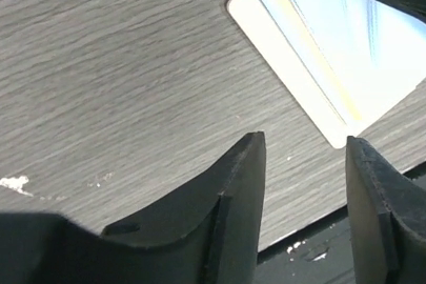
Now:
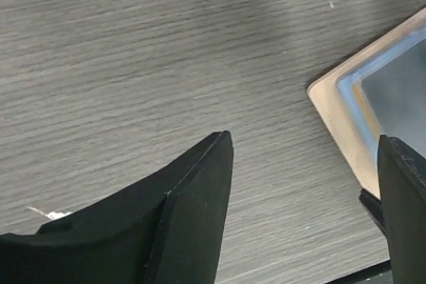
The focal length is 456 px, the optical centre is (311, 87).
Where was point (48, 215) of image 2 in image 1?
[0, 182]
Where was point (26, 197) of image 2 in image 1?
out of view
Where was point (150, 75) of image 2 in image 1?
[74, 9]
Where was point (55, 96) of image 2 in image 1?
out of view
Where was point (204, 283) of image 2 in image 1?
on the gripper
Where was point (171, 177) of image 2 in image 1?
on the gripper
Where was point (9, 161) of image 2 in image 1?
out of view
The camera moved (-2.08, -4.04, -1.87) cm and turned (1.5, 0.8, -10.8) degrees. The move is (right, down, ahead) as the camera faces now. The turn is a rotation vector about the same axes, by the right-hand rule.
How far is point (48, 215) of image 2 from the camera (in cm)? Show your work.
In image 1: (0, 182)
Lens distortion: small
Without the rotation = (0, 182) rotated by (-1.5, -0.8, 10.8) degrees = (-24, 134)
Disparity in y = 134 - 215 = -81 px
Pixels from centre = 134 - 87 = 47 px
Depth = (focal length × move down - pixels from centre × move ahead) / disparity = (456 × (-4.04) - 47 × (-1.87)) / (-81) = (-1842.24 - (-87.89)) / (-81) = -1754.35 / (-81) = 21.7 cm
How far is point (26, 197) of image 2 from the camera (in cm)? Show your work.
In image 1: out of view, so can't triangulate
Estimated depth ≈ 20.7 cm
